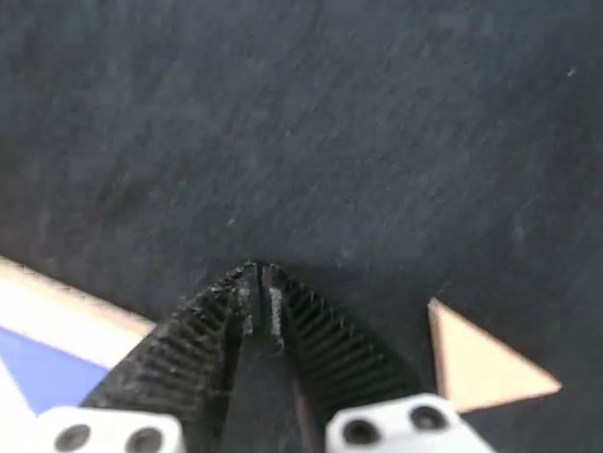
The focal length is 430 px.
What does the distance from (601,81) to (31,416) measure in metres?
0.19

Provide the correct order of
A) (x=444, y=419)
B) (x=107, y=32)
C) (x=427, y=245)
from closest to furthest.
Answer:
(x=444, y=419) < (x=107, y=32) < (x=427, y=245)

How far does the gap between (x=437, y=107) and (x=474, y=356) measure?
0.08 m

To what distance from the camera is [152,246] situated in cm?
12.2

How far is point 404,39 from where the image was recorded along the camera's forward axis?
119mm

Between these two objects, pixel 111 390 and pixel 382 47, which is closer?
pixel 111 390

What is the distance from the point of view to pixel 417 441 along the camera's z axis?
73 mm

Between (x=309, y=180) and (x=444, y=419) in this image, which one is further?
(x=309, y=180)

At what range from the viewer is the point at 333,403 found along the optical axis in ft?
0.28

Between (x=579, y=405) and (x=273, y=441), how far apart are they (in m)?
0.11

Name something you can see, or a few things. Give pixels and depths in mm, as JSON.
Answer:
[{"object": "pale triangle", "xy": [481, 366], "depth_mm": 142}]

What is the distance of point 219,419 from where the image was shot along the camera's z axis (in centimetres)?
9.4

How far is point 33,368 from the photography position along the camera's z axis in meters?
0.12

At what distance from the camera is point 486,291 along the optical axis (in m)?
0.14

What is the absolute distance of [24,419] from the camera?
0.409 ft

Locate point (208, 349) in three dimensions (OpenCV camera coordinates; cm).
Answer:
(-2.1, 2.7, 9.6)

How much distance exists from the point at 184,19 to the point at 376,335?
9.2 cm

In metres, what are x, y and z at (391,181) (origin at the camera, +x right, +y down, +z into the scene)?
(0.026, -0.013, 0.127)
